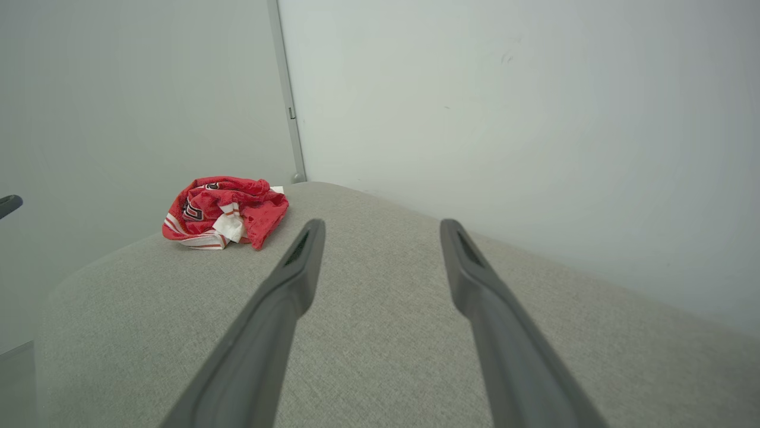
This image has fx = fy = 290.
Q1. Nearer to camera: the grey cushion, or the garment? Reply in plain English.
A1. The grey cushion.

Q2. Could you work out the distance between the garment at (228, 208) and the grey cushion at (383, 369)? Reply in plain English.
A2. Around 11.9 inches.

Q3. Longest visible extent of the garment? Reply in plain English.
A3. 7.0 inches or so.

